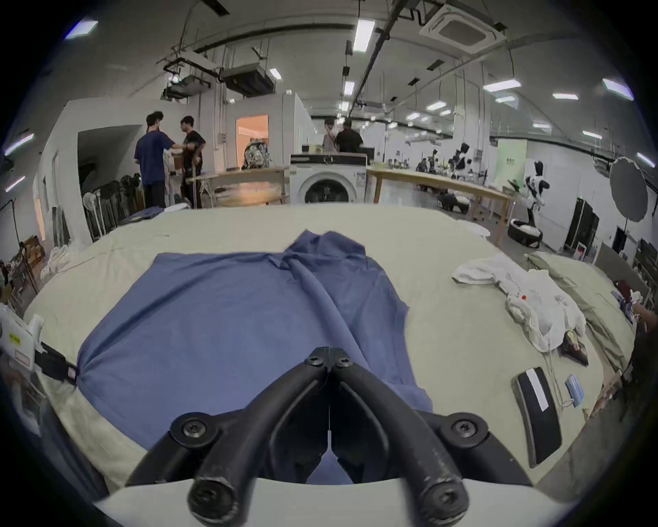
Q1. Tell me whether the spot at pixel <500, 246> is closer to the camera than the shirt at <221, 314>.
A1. no

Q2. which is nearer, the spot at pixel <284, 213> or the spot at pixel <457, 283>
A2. the spot at pixel <457, 283>

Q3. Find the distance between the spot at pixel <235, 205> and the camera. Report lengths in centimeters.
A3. approx. 156.8 centimetres

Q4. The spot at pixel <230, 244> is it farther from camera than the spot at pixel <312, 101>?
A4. no

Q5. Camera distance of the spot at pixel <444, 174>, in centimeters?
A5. approx. 509.8 centimetres

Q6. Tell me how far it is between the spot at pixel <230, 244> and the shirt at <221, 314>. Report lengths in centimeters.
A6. approx. 29.4 centimetres

